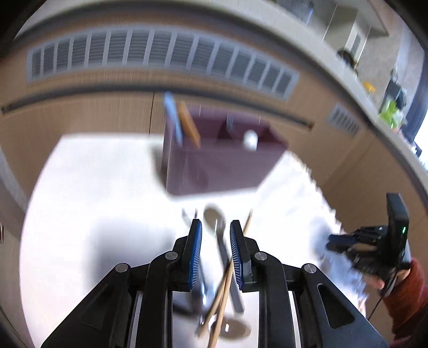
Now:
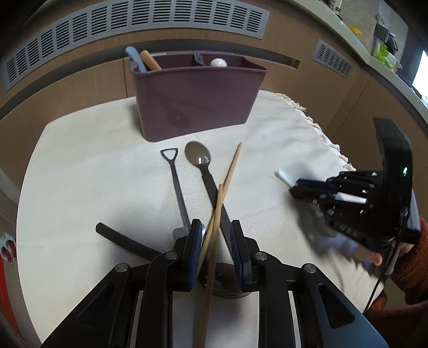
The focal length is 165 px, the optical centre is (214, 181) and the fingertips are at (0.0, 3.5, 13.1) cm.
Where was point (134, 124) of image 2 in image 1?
[155, 171]
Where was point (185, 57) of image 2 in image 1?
[218, 119]
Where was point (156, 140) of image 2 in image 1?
[177, 195]
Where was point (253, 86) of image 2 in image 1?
[275, 160]
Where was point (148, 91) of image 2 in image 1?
[180, 153]
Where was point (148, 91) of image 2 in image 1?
[179, 153]
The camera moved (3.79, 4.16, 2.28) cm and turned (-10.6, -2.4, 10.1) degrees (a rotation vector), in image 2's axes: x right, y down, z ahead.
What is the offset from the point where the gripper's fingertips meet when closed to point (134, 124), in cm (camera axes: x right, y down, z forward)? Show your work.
In image 1: (155, 171)
Lens distortion: too large to triangulate
Depth: about 23.4 cm
Right of the camera: about -13.1 cm
Down from the camera: about -9.3 cm
Offset = (right, down, depth) - fingertips = (-13.1, -9.3, 23.4) - (0.0, 3.5, 13.1) = (-13.1, -12.8, 10.3) cm
Between the fingers? no
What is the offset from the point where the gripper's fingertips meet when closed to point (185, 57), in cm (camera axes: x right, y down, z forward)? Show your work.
In image 1: (218, 119)
Lens distortion: too large to triangulate
Depth: about 19.6 cm
Right of the camera: about -4.4 cm
Down from the camera: about -18.6 cm
Offset = (right, down, depth) - fingertips = (-4.4, -18.6, 19.6) - (0.0, 3.5, 13.1) = (-4.4, -22.1, 6.5) cm
Between the fingers? no
